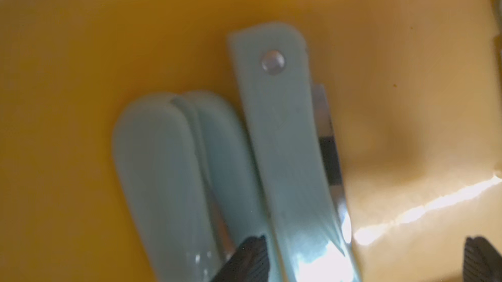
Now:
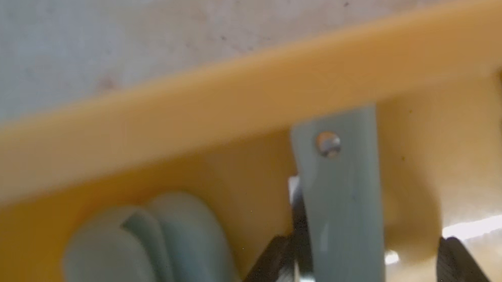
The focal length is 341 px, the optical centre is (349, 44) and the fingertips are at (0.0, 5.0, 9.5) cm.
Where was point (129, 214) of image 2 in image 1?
[168, 99]
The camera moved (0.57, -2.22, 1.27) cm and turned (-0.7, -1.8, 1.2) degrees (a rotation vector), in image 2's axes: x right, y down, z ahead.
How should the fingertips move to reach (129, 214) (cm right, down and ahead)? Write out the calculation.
In image 1: (168, 99)
Lens distortion: small
With the camera's turn undone = (168, 99) rotated by (0.7, 1.8, -1.2) degrees = (183, 97)
Parallax in y = 97 - 214 = -117 px
Pixels from centre = 97 - 44 = 53 px
Depth = (focal length * move down - pixels from centre * move ahead) / parallax = (341 * (-2.22) - 53 * 1.27) / (-117) = (-757.02 - 67.31) / (-117) = -824.33 / (-117) = 7.0 cm
Right of the camera: about -4.6 cm
Down from the camera: about 3.3 cm
Offset = (right, down, depth) - fingertips = (-4.6, 3.3, 7.0) - (0.0, 5.0, 9.5) = (-4.6, -1.7, -2.5) cm
Would the fingertips close on that exact spot? no
